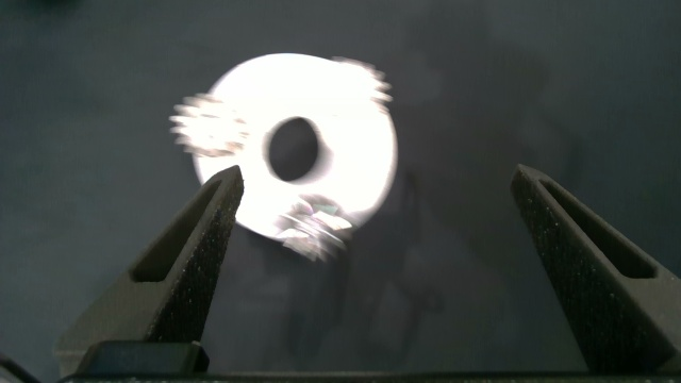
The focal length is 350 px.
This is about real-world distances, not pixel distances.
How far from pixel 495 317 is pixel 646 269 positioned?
231 mm

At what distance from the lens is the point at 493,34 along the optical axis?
0.877ft

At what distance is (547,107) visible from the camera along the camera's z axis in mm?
274

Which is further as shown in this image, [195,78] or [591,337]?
[195,78]

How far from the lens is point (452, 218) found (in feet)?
0.910

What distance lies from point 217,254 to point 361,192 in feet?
0.562

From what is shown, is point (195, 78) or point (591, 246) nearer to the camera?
point (591, 246)

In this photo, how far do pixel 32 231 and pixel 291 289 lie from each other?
0.202m

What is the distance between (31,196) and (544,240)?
33.6cm

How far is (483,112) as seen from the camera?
0.890 feet

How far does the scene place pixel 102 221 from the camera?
0.263 meters

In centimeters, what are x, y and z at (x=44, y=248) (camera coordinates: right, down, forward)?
(-23.1, 4.3, 26.3)

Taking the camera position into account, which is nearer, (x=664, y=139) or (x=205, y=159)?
(x=205, y=159)

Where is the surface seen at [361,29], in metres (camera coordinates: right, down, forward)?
(0.012, -0.123, 0.261)

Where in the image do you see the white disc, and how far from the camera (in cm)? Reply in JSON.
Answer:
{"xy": [318, 160], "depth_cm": 26.5}

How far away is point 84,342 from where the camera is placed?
2.47 inches

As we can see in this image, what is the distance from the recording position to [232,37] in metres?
0.256

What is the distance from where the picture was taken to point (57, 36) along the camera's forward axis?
250 mm
